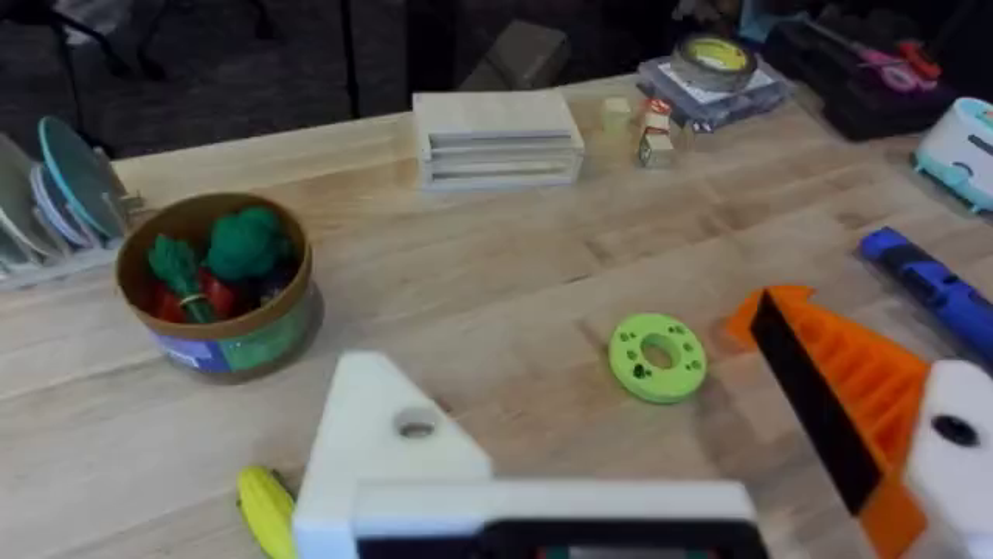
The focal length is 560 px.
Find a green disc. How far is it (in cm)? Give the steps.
Position in the image: (660, 385)
Edges: (622, 322), (691, 392)
Apparent size = sqrt((691 - 622)**2 + (392 - 322)**2) = 98 px
Real size ~ 8.6 cm
Distance from the camera = focal length * real size / apparent size = 560 * 8.6 / 98 = 49.1 cm
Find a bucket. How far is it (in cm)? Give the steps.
Position in the image: (236, 348)
Edges: (153, 335), (302, 231)
Apparent size = sqrt((302 - 153)**2 + (335 - 231)**2) = 182 px
Real size ~ 13.5 cm
Distance from the camera = focal length * real size / apparent size = 560 * 13.5 / 182 = 41.5 cm
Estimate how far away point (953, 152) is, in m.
0.71
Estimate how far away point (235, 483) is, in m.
0.43
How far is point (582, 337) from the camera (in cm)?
54.3
